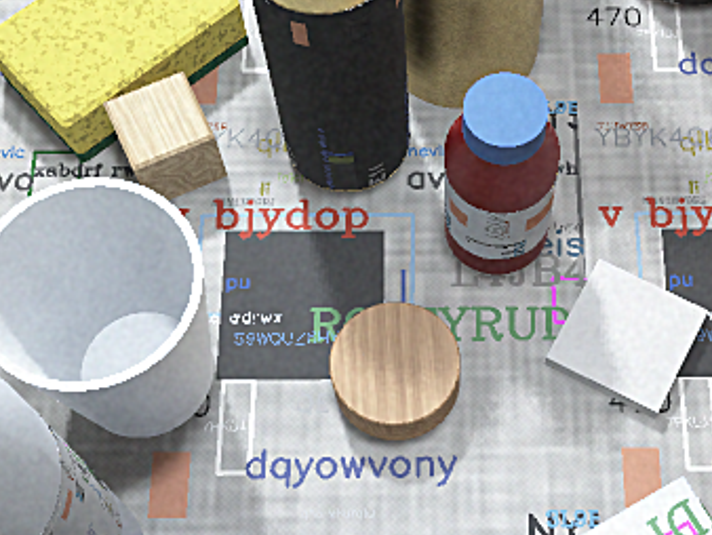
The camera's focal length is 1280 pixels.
What's the camera's distance to the surface at <87, 329>?
A. 11.2 inches
B. 20.2 inches
C. 36.5 inches
Answer:
B.
Please tell me the depth of the sponge seen at <116, 34> as seen from the camera.
A. 46.3 inches
B. 10.0 inches
C. 21.5 inches
Answer:
C.
What's the z-distance of the surface at <203, 64> from the camera?
A. 4.7 inches
B. 10.3 inches
C. 48.2 inches
D. 22.2 inches
Answer:
D.
What depth would a depth sensor at the camera report for the surface at <64, 424>?
A. 39.2 inches
B. 20.1 inches
Answer:
B.
Let me check the distance from the surface at <437, 104> to the sponge seen at <116, 34>.
A. 5.4 inches
B. 2.9 inches
Answer:
A.
